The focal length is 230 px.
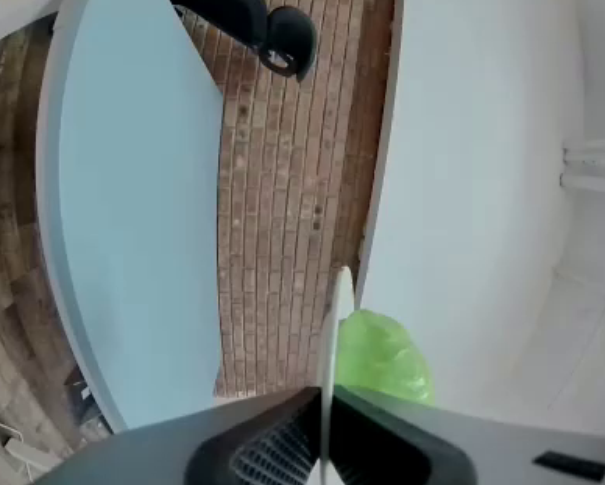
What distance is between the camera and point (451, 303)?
1.077 m

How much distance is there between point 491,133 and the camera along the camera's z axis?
884 millimetres

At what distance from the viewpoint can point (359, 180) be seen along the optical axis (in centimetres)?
101.1

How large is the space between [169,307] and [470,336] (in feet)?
5.125

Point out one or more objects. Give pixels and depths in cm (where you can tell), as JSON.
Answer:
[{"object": "cabbage", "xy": [384, 357], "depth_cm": 10.8}, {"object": "plate", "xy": [328, 346]}]

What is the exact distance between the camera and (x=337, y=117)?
3.081ft

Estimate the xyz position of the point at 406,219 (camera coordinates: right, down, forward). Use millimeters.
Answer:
(435, -107, 939)

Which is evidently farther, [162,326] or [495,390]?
[495,390]

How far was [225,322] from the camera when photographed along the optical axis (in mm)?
1078

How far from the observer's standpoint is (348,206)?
1033 mm

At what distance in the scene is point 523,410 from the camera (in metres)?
1.159

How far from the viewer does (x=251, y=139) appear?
918 millimetres

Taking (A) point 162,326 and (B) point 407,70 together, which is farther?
(B) point 407,70

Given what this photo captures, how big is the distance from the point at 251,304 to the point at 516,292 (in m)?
1.624

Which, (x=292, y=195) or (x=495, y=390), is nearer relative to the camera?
(x=292, y=195)

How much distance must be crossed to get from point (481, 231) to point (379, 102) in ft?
2.582

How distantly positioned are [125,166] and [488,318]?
1753 mm

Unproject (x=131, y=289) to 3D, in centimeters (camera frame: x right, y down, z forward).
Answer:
(-28.3, 6.9, 34.1)
